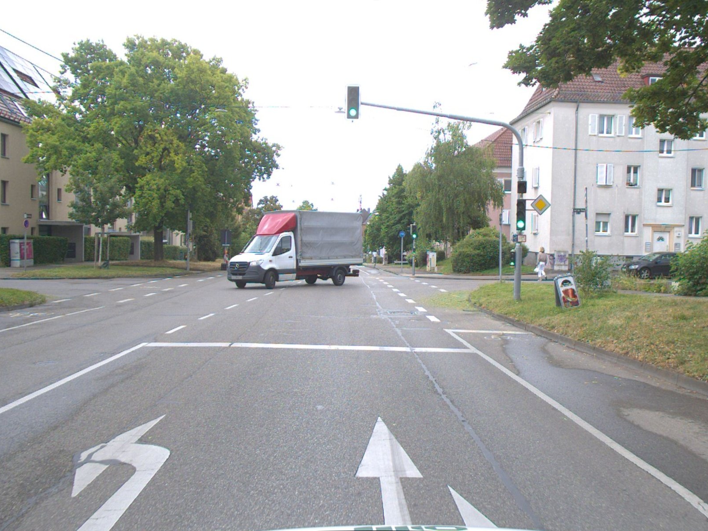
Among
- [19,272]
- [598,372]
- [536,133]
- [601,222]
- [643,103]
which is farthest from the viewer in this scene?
[536,133]

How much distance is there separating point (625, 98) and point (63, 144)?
36.8 m

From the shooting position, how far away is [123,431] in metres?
6.31

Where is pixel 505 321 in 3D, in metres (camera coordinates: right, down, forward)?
(3.89, 1.38, 18.22)

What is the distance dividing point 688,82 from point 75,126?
41.2m

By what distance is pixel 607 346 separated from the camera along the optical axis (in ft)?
39.6

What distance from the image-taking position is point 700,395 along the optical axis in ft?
27.6

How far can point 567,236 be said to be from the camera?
44.0 meters

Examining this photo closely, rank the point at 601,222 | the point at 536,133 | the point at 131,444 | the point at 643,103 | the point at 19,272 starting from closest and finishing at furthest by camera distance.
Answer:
the point at 131,444 → the point at 643,103 → the point at 19,272 → the point at 601,222 → the point at 536,133

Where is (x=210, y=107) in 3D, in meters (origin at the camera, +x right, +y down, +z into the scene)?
(-9.07, -9.55, 45.43)

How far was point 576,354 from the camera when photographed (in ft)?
40.0

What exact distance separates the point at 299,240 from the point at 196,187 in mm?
17899

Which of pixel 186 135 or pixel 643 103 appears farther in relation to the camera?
pixel 186 135

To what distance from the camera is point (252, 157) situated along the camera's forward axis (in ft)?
163

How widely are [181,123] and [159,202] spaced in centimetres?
624

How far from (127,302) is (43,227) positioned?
3509 centimetres

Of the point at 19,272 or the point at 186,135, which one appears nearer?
the point at 19,272

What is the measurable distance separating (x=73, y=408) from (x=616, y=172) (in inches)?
1650

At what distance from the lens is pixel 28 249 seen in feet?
141

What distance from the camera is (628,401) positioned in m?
7.96

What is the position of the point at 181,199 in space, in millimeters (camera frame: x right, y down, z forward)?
(-10977, -4014, 45867)

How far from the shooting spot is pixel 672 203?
145 feet
